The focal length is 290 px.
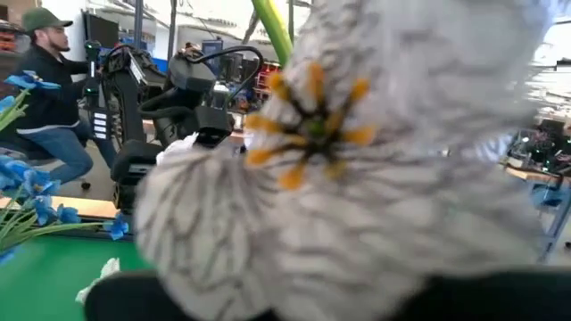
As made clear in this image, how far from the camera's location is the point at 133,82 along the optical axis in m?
0.591

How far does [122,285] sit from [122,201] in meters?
0.647

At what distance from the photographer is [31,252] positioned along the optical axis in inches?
21.46

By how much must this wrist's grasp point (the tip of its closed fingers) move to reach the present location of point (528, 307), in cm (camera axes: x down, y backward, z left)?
(-0.1, 7.5, -1.9)

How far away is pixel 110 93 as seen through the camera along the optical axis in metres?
0.597

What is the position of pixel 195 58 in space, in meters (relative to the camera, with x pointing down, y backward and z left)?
(-0.143, -0.410, 0.125)

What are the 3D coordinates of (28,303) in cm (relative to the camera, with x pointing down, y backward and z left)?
(22.4, -44.1, 39.1)

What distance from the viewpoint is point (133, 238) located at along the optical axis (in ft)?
2.111

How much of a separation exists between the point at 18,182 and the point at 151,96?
232 mm

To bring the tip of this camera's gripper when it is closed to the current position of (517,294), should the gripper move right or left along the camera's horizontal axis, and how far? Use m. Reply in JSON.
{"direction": "right", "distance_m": 0.017}

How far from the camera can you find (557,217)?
9.208ft

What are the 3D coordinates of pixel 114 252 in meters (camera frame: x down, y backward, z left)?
(0.194, -0.589, 0.347)

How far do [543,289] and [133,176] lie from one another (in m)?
0.374

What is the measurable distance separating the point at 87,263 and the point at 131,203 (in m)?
0.131

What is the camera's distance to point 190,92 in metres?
0.394

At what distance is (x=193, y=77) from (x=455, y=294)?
394mm

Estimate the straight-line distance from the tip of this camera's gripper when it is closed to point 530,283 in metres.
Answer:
0.078

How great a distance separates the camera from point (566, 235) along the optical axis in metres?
3.028

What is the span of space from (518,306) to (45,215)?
41.3 centimetres

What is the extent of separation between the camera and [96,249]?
0.587 m

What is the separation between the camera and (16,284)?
1.538 feet
